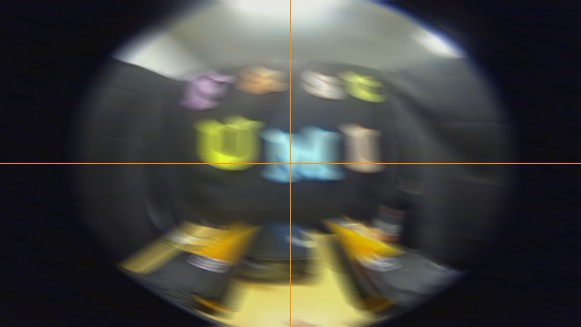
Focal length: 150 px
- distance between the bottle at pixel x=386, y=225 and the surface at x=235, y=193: 794 millimeters.
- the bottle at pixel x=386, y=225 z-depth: 510 millimeters.
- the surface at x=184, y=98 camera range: 721 millimeters.
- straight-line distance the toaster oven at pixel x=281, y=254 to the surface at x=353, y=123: 854 millimeters.
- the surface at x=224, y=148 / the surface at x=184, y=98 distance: 610 millimeters.
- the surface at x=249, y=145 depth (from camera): 770 millimeters.
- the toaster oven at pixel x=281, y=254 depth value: 330 millimeters.
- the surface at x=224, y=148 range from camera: 755 millimeters.
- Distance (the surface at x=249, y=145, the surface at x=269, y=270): 687 millimeters.
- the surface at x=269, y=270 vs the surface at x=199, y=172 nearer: The surface at x=269, y=270.
